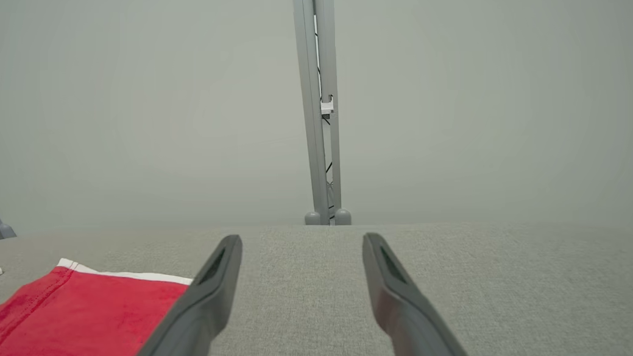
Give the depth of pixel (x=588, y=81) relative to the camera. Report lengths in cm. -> About 56.8 centimetres.
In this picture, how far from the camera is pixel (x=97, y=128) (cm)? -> About 69.5 centimetres.
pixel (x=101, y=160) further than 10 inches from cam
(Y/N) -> Y.
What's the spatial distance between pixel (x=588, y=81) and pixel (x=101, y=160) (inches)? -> About 40.8 inches.
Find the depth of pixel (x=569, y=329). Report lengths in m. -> About 0.233 metres.
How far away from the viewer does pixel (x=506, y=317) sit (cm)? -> About 24.7 centimetres.
